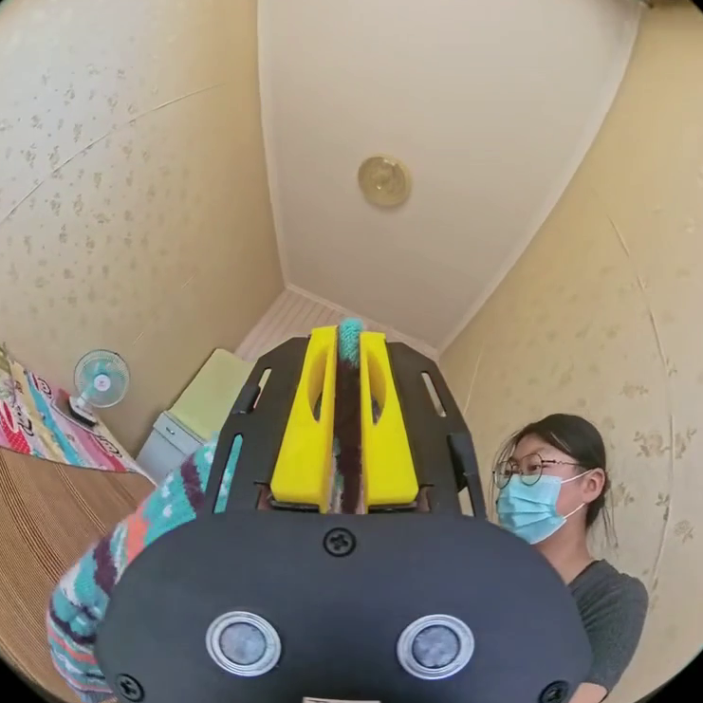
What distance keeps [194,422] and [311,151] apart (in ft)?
10.262

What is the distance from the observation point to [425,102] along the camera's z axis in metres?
1.381

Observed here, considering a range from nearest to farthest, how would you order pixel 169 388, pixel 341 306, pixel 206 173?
1. pixel 206 173
2. pixel 169 388
3. pixel 341 306

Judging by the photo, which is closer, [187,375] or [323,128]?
[323,128]

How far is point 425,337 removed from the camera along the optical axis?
3.710 meters

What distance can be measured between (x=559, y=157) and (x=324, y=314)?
3503 millimetres

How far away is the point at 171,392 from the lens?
2.681 meters

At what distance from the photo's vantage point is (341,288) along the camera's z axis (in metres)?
3.606

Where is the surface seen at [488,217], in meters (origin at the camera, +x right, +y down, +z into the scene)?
(1.190, -1.140, 1.960)

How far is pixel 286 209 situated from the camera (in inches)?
110.17

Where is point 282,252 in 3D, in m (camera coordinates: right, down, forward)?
(-0.960, -1.350, 3.463)

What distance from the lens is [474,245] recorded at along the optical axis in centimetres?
224.2

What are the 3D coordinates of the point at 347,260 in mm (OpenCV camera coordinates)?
(-46, -1097, 3118)

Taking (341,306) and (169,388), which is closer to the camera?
(169,388)

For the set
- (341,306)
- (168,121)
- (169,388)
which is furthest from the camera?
(341,306)

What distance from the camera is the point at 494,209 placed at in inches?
73.60

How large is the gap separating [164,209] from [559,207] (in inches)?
123.51

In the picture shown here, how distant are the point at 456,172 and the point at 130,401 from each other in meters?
3.631

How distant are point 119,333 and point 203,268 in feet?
3.407

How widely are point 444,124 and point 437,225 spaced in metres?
0.931

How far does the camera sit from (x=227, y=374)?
3061 millimetres

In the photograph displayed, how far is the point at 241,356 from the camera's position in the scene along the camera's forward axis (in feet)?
12.046

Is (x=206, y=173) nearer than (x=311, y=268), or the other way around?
(x=206, y=173)
